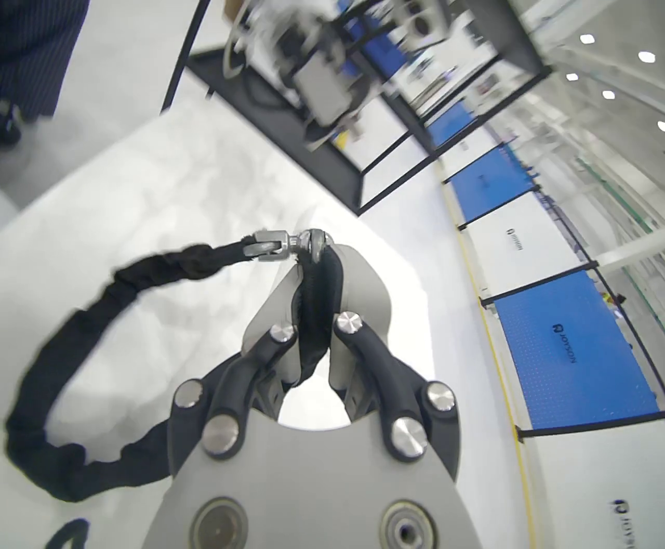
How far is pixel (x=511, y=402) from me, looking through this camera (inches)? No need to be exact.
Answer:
approximately 85 in
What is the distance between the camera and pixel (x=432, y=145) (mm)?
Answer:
approximately 748 mm
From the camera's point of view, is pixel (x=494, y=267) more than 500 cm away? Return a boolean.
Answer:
false
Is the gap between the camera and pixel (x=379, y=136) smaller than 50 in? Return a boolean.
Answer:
false
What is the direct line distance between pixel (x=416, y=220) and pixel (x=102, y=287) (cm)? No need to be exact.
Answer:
approximately 265 cm
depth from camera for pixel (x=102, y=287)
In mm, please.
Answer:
approximately 209 mm
